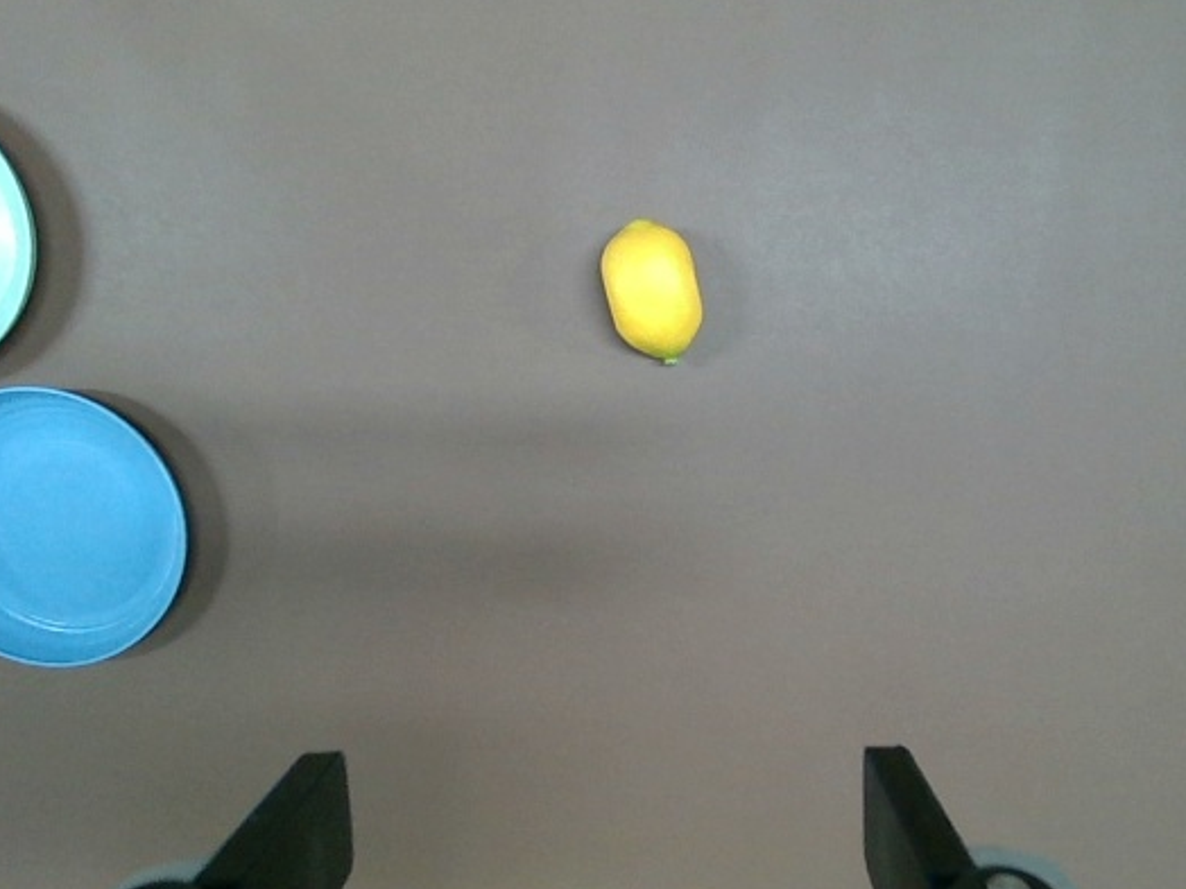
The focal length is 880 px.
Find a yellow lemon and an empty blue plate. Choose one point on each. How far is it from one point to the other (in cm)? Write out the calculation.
Yellow lemon: pixel (650, 290), depth ~ 54.2 cm
Empty blue plate: pixel (53, 525), depth ~ 62.3 cm
Difference in the image plane ~ 45.7 cm
Depth difference = 62.3 - 54.2 = 8.1 cm
Total distance = sqrt(difference in the image plane**2 + depth difference**2) = sqrt(45.7**2 + 8.1**2) = 46.4 cm
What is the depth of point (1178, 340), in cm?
58.8
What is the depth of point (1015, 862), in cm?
65.0
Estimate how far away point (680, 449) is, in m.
0.611
